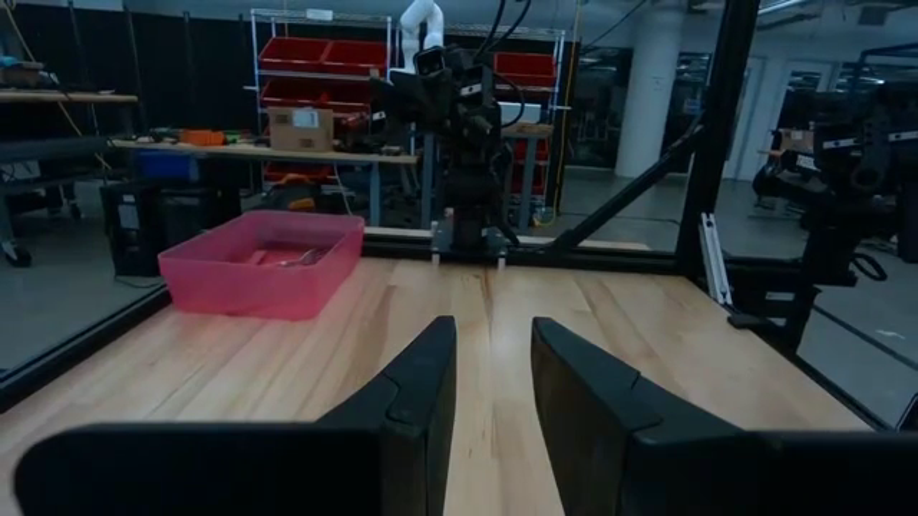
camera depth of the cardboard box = 2.6 meters
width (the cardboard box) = 0.2 meters
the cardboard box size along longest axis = 0.4 meters
